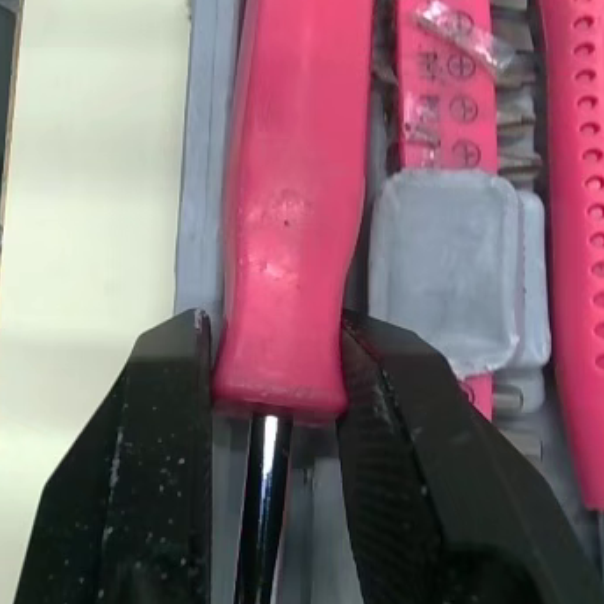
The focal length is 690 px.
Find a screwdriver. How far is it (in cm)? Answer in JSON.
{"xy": [290, 150], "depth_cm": 10.0}
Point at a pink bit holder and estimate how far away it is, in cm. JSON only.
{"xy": [445, 46], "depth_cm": 11.4}
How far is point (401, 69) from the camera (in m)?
0.114
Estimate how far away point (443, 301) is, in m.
0.106
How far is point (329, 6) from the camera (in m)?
0.105
